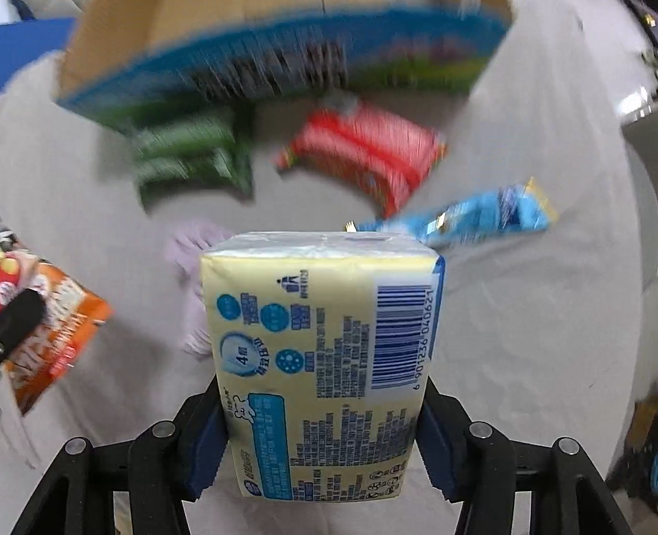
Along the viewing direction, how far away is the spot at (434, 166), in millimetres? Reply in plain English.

Looks like 205 millimeters.

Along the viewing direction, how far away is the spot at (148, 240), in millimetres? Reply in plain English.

Looks like 226 millimeters.

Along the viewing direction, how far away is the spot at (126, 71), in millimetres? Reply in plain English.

Looks like 156 millimeters.

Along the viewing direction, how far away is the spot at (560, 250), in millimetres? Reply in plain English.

Looks like 194 millimeters.

